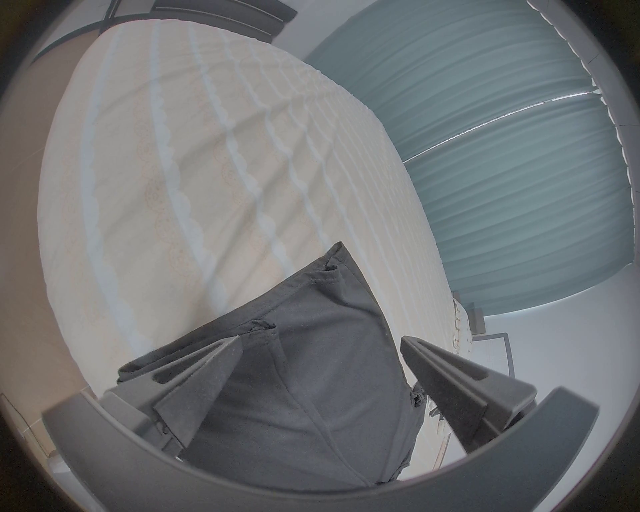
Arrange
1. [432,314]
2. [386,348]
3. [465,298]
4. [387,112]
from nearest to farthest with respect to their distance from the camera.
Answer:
1. [386,348]
2. [432,314]
3. [387,112]
4. [465,298]

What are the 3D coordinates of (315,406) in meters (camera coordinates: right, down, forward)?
(-0.004, 0.160, 0.148)

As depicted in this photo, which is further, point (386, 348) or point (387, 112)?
point (387, 112)

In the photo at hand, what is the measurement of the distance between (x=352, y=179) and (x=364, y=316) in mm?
279

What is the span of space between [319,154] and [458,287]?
1924 mm

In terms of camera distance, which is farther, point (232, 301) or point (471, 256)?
point (471, 256)

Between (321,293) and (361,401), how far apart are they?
0.174m

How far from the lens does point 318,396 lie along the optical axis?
156 mm

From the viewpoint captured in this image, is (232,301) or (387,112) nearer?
(232,301)

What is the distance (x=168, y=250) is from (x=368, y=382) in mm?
294

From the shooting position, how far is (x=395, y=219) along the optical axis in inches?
19.64

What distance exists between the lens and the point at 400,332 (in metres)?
0.341

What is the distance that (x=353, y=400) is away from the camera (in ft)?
0.620

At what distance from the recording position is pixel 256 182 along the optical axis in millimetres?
179

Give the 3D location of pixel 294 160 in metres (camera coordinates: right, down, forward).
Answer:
(-0.035, -0.139, 0.232)

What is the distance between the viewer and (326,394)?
0.536ft

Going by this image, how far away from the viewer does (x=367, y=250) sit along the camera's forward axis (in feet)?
1.048

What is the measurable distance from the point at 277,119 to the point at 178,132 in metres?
0.161

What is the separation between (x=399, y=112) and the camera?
114.6 centimetres

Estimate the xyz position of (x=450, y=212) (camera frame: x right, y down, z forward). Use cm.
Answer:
(114.4, -37.9, 125.8)

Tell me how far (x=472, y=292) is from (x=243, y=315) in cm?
207.8

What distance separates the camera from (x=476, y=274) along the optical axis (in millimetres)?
1293

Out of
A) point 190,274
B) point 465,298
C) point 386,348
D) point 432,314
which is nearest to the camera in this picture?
point 190,274
